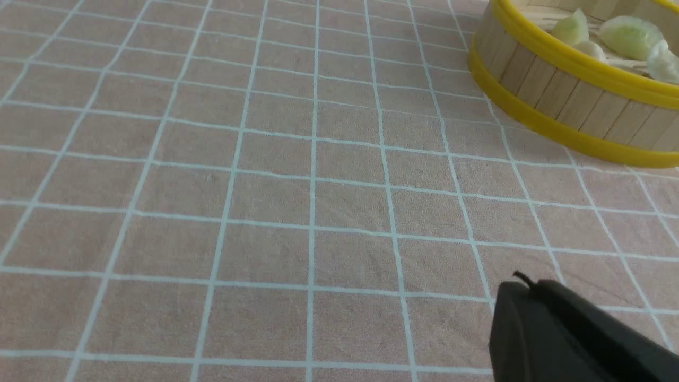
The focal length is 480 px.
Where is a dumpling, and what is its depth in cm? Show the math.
Position in the image: (628, 33)
Edge pixels: (601, 25), (653, 46)
Apparent size = sqrt((653 - 601)**2 + (46 - 25)**2) = 56 px
True size ~ 5.1 cm
Distance = focal length * true size / apparent size = 480 * 5.1 / 56 = 43.7 cm
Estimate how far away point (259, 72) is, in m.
0.36
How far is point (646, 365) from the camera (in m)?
0.08
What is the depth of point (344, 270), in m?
0.25
